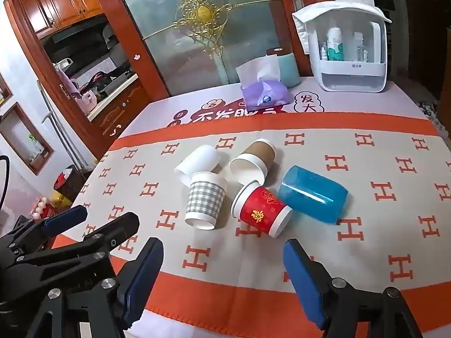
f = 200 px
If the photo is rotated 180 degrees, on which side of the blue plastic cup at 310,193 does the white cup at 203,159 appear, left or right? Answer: Right
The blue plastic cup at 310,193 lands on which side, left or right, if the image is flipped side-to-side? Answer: Left
